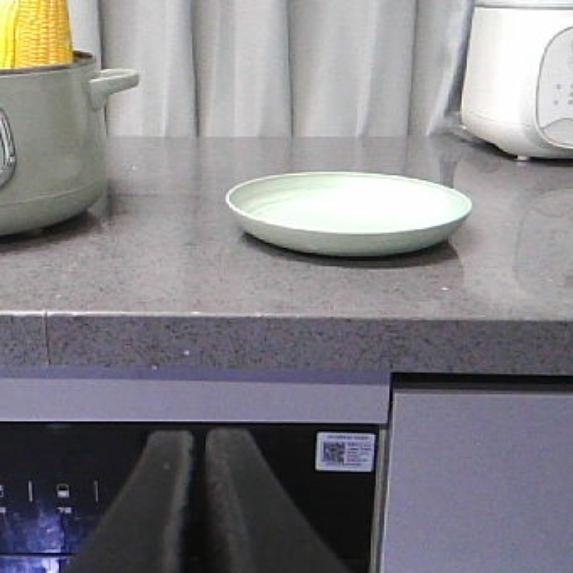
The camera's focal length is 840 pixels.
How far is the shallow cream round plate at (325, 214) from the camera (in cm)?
66.6
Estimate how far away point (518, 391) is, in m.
0.556
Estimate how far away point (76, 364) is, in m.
0.546
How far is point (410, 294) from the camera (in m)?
0.562
